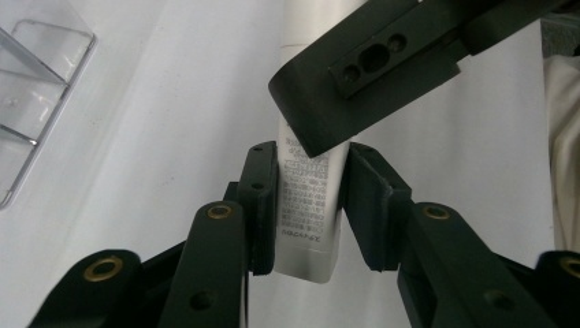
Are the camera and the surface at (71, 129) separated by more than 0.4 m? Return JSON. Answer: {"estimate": false}
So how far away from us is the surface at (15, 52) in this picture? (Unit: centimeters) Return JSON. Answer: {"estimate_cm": 15.2}
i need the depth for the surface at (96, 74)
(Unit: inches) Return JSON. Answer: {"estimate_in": 7.7}
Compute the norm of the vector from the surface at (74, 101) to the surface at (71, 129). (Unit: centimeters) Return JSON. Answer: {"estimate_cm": 1.9}
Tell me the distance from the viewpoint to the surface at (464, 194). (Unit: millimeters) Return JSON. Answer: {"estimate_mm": 176}
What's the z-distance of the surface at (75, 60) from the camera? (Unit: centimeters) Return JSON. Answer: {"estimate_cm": 19.3}
